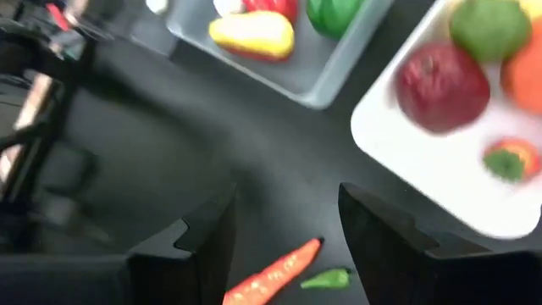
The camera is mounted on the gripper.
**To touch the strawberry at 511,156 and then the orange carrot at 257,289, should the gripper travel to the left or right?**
Left.

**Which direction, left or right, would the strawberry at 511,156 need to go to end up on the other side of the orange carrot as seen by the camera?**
Left.

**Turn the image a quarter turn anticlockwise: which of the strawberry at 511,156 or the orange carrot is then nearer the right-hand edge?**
The orange carrot.

